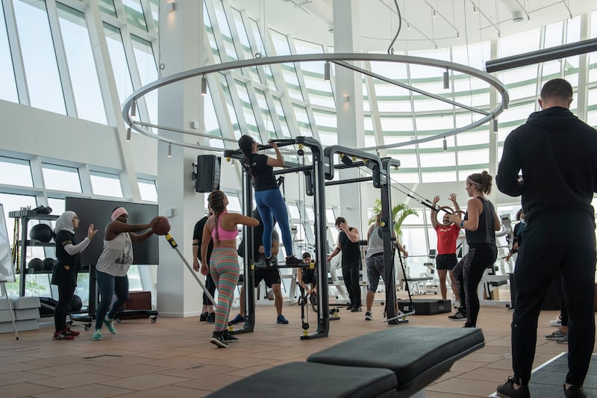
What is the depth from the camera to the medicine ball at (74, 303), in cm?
792.6
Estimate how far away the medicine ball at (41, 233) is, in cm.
755.9
